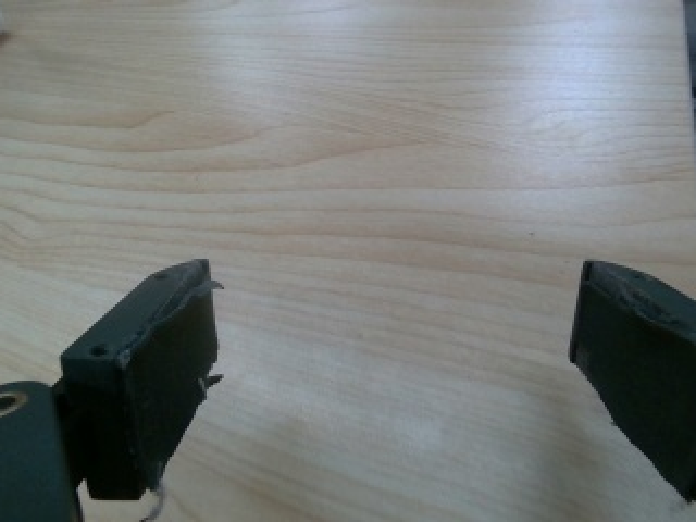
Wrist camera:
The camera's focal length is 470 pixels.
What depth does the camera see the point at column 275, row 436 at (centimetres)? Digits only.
11.3

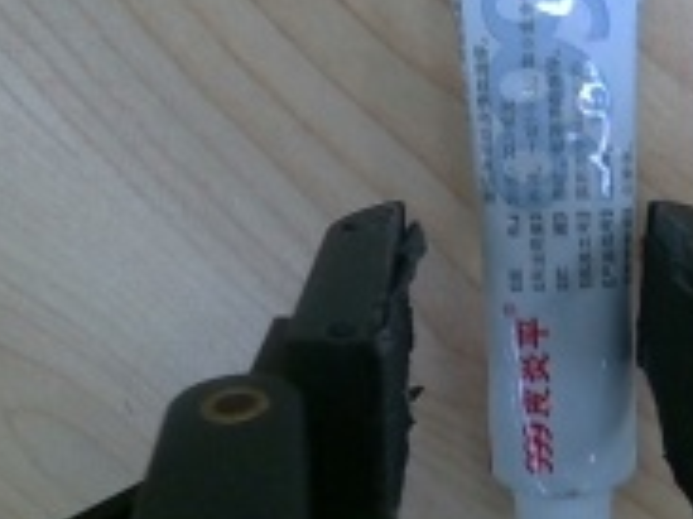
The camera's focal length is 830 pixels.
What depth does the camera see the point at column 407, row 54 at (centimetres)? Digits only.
11.5

